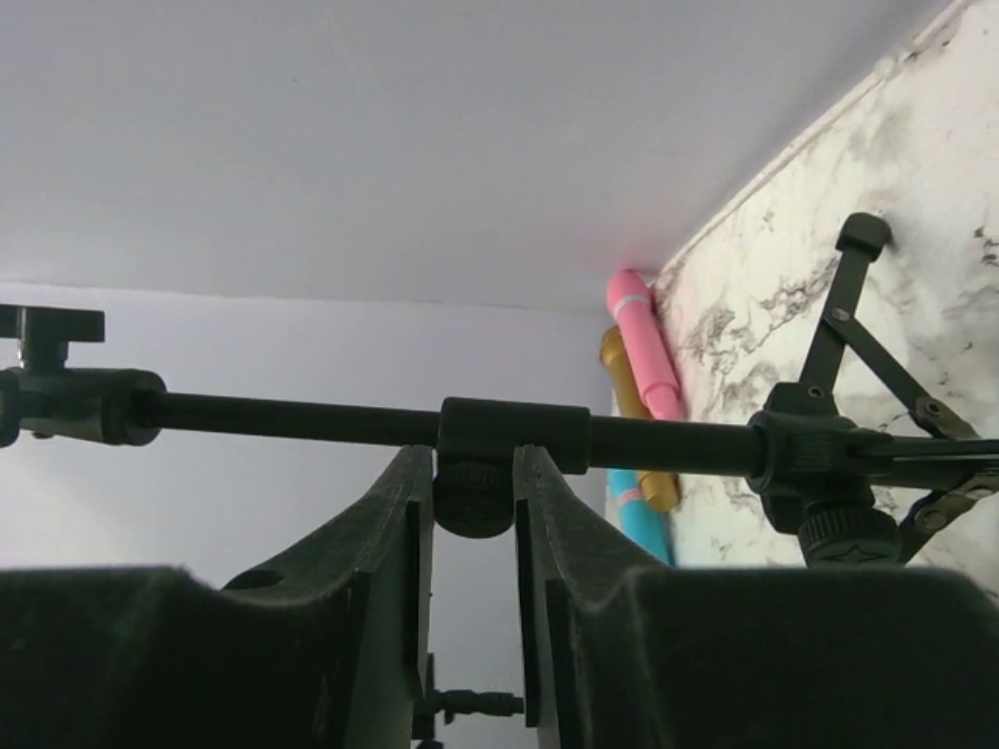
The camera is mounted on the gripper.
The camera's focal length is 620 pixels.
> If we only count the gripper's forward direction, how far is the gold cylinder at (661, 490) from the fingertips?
15.7 centimetres in the pointing direction.
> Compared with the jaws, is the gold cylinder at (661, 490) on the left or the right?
Right for the gold cylinder at (661, 490).
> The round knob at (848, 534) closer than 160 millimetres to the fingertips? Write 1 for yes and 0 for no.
1
